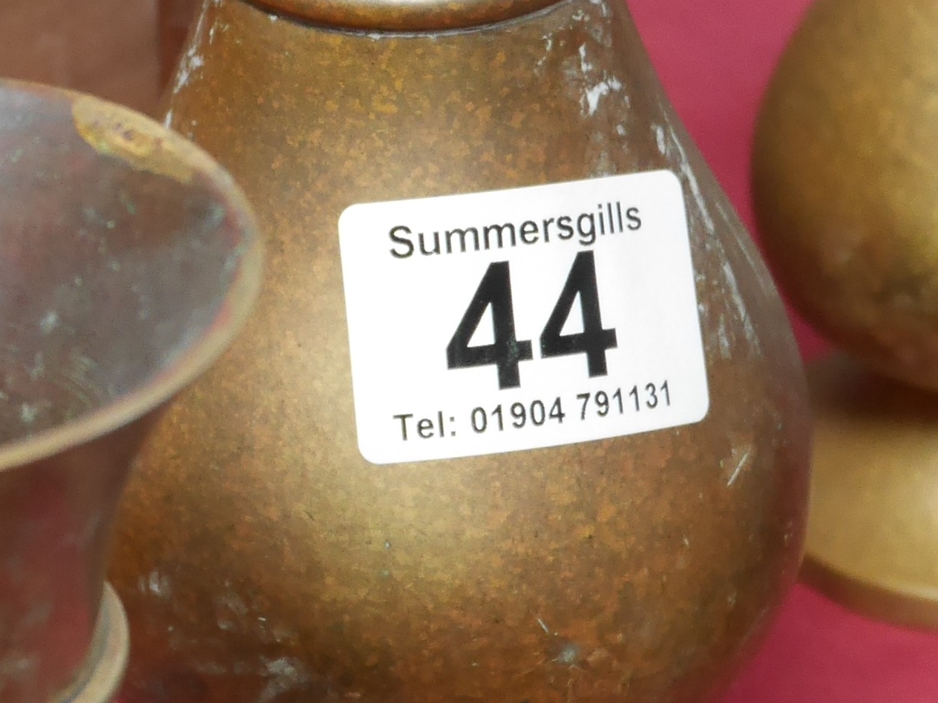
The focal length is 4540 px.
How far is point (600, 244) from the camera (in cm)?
54.5
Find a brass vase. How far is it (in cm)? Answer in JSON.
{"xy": [440, 216], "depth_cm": 53.8}
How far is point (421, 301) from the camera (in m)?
0.539
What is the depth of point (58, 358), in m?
0.470
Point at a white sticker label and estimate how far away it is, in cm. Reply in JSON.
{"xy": [522, 318], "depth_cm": 54.2}
